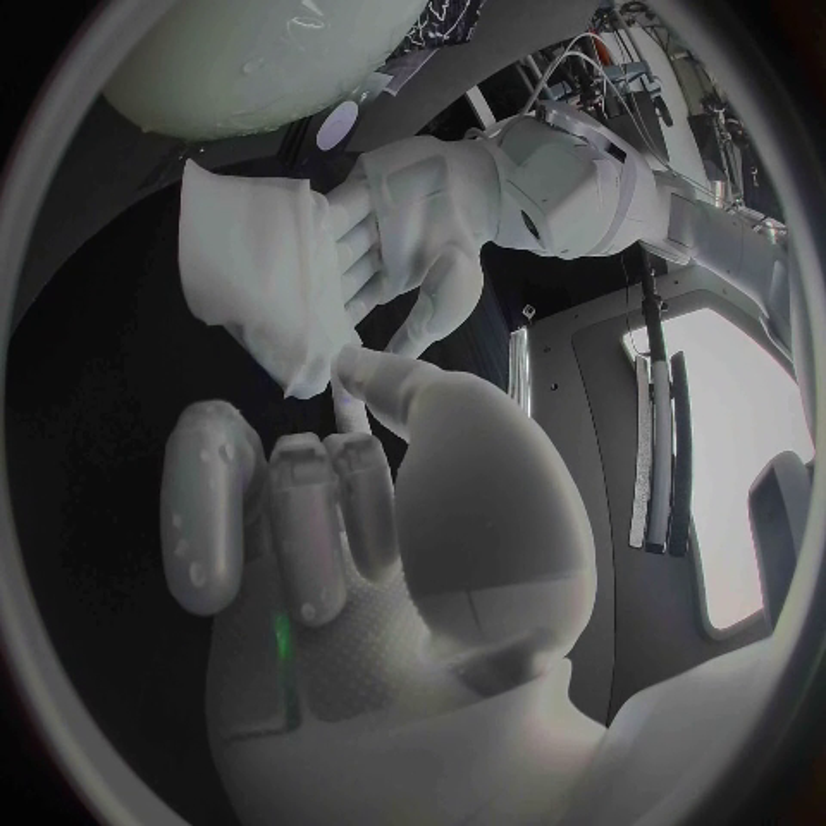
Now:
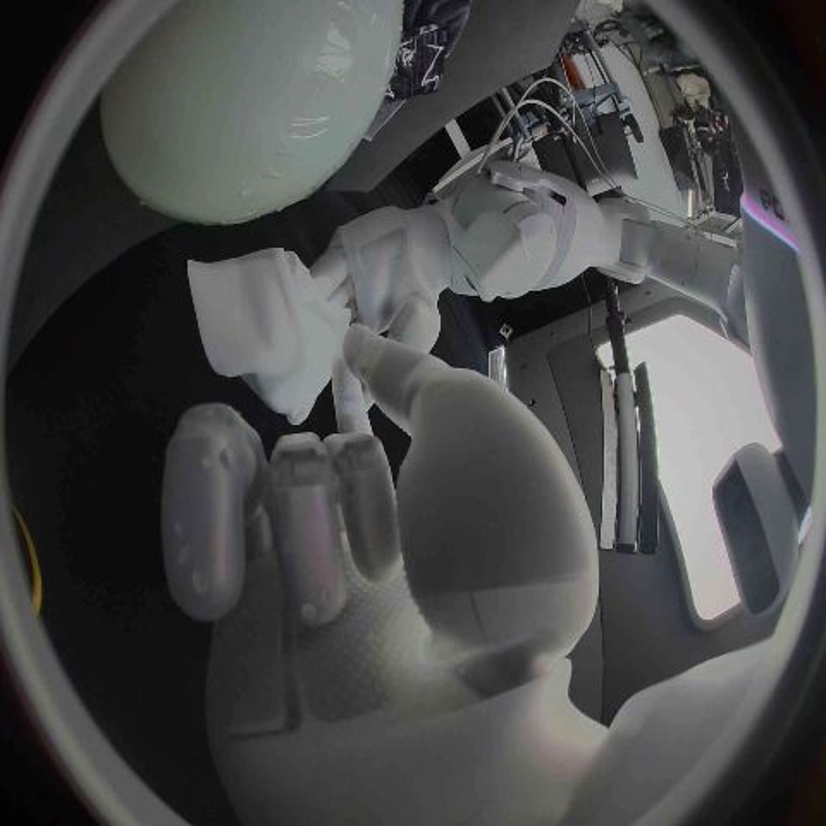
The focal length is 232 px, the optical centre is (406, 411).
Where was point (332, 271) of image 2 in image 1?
[352, 203]
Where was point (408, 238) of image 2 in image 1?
[449, 169]
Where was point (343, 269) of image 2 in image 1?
[365, 203]
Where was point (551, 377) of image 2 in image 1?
[575, 362]
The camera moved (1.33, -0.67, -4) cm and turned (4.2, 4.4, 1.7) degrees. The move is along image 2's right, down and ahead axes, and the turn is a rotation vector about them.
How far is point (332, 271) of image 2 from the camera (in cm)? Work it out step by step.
Match in image 1: (352, 203)
Lens distortion: too large to triangulate
Depth by eye ~ 15.9 cm
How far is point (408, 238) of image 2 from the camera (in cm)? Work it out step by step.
Match in image 1: (449, 169)
Lens distortion: too large to triangulate
Depth by eye ~ 16.8 cm
